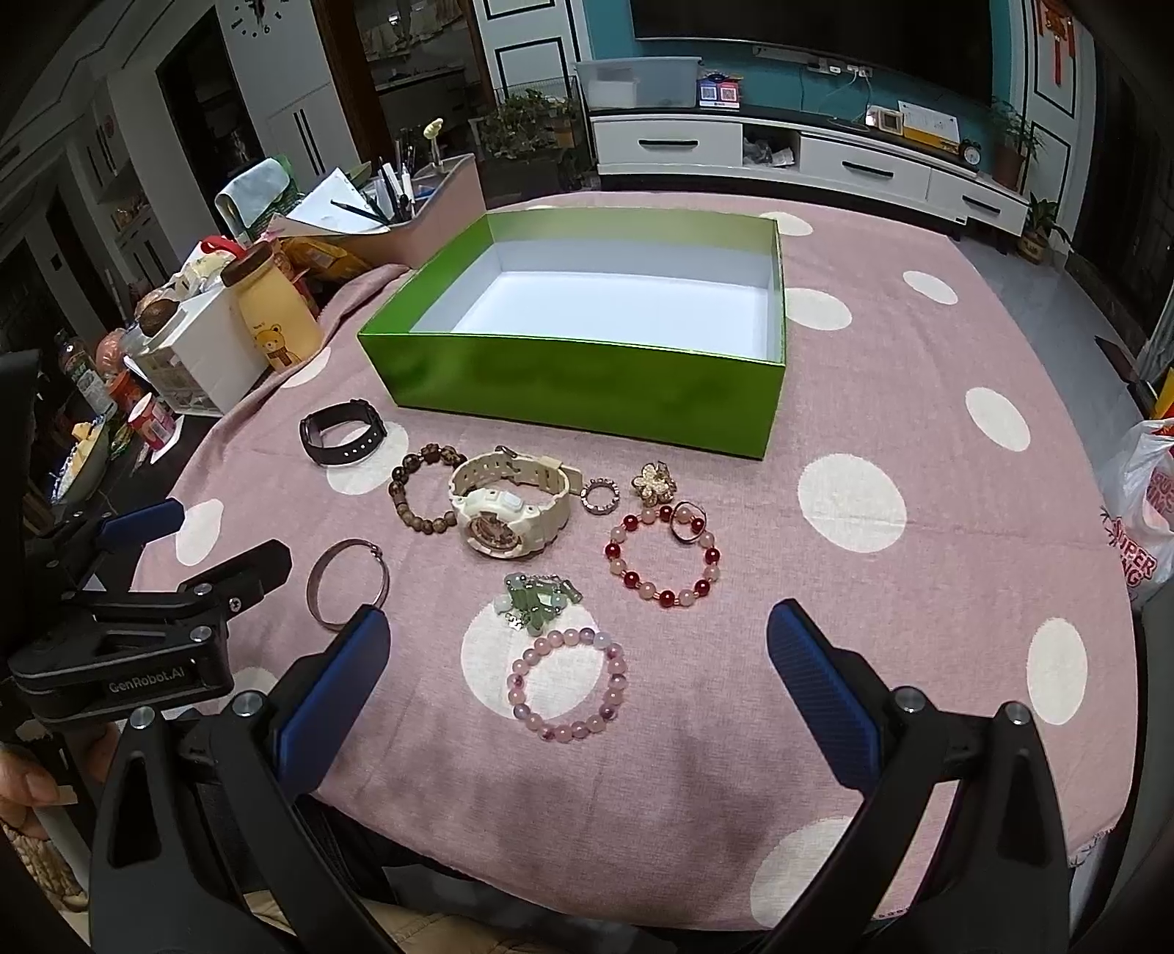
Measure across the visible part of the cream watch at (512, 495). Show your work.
Actual span ≈ 6.2 cm
Opposite edges: (497, 558), (522, 454)
Apparent span = √((522 - 497)² + (558 - 454)²) = 107 px
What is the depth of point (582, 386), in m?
0.255
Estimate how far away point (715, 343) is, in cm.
32.3
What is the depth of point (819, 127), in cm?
116.8
